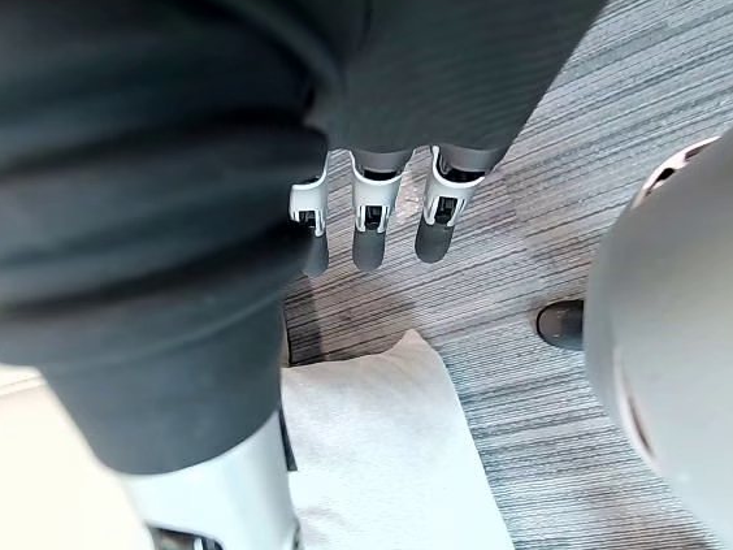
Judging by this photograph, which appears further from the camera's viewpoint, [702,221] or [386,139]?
[702,221]

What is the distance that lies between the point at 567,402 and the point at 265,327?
21.76 inches

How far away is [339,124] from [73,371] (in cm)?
6.5

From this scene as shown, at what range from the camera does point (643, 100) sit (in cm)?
53.2

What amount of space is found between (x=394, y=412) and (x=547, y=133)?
16.94 inches

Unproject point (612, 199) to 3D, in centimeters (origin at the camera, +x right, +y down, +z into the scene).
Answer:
(31.2, -9.5, 52.8)

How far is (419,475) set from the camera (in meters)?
0.40

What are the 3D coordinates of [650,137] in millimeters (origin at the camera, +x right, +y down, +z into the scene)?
(354, -171, 524)

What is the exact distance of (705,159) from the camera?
0.13 meters

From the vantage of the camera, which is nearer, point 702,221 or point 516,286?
point 702,221

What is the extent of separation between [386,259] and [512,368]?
9.39 inches

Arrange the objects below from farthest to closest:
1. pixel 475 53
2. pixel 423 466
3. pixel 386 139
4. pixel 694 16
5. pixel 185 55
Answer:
pixel 694 16 > pixel 423 466 > pixel 386 139 > pixel 475 53 > pixel 185 55

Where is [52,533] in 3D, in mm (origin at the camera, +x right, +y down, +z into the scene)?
(-250, 206, 283)

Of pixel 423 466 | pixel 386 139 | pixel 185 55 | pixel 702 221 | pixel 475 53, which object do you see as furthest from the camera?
pixel 423 466

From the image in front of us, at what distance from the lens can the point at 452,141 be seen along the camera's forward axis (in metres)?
0.10

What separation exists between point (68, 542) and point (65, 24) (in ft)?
1.31

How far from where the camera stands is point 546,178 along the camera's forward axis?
0.56m

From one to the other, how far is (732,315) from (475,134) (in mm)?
83

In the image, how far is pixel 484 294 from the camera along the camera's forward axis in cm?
56.5

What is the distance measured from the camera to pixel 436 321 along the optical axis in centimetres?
58.2

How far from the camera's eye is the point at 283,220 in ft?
0.20

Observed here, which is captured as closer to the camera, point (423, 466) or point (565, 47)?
point (565, 47)

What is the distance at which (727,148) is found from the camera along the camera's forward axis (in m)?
0.12
